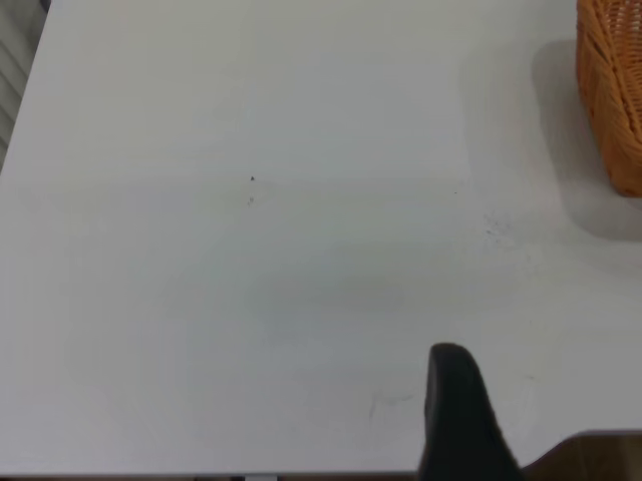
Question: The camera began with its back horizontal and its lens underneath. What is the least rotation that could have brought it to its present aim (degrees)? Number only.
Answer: 29

